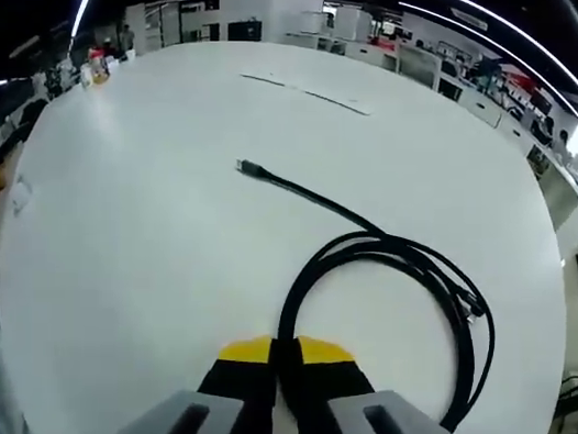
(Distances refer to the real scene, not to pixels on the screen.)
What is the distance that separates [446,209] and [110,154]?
1.389 ft

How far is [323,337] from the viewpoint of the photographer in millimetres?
124

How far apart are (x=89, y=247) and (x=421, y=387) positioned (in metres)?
0.280

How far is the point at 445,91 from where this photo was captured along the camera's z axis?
154.7 centimetres

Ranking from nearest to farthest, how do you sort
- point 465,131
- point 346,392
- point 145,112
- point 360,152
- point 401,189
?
1. point 346,392
2. point 401,189
3. point 360,152
4. point 145,112
5. point 465,131

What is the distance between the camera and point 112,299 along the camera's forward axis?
12.4 cm

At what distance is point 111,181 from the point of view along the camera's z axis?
8.07 inches

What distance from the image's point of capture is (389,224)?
18.8 centimetres

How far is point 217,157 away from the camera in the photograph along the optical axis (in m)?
0.233

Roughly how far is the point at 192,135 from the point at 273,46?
0.941m

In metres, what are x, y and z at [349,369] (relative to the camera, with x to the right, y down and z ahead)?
(0.023, 0.056, 0.071)

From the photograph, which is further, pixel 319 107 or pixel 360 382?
pixel 319 107

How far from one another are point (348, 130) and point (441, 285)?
0.230m

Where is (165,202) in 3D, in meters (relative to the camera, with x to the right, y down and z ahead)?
(-0.110, -0.015, 0.187)

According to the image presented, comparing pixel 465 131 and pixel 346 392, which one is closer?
pixel 346 392

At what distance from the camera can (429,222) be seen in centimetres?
19.5

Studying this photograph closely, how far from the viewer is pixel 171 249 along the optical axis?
0.511ft

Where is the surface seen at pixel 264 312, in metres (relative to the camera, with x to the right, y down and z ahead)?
(-0.015, 0.058, 0.132)

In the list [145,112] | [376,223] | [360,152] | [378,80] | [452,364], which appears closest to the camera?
[452,364]

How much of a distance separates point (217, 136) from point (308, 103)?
170 millimetres

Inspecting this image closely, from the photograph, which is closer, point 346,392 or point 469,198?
point 346,392

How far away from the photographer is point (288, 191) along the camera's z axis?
0.204m

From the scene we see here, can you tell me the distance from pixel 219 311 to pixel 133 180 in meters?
0.175
